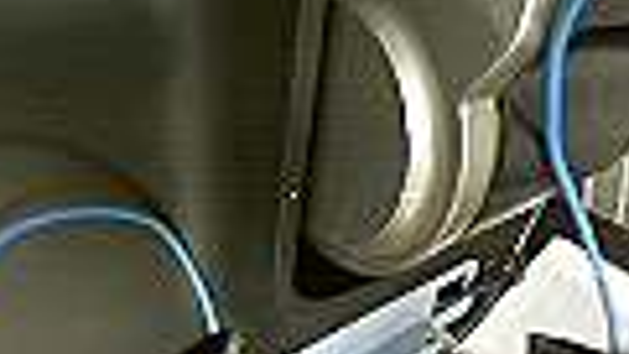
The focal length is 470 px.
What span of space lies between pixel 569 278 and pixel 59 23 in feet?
2.772

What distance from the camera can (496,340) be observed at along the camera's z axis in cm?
78.0

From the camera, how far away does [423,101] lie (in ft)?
0.475

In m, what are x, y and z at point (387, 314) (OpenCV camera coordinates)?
(0.049, 0.093, 0.320)

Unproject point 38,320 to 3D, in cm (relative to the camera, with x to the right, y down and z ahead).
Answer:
(-10.4, 5.4, 17.0)

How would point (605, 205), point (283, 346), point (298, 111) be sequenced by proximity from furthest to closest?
point (605, 205) > point (283, 346) > point (298, 111)

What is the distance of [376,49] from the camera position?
15.0cm

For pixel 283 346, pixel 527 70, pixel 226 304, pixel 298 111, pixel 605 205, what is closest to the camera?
pixel 527 70

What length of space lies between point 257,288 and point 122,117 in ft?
0.341

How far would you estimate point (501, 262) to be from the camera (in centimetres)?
41.5

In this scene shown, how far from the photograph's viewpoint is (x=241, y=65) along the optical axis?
0.170m

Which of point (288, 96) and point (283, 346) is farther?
point (283, 346)

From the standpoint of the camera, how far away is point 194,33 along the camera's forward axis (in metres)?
0.167

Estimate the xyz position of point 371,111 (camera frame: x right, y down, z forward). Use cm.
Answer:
(1.9, -2.2, 15.8)

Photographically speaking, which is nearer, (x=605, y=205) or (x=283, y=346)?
(x=283, y=346)

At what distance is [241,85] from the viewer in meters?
0.174

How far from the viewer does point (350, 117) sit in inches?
6.55

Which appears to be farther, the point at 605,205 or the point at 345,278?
the point at 605,205

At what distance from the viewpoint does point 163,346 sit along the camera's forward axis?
0.700 ft

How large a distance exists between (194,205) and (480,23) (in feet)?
0.421

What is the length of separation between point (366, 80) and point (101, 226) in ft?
0.368

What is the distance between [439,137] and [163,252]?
0.122 metres
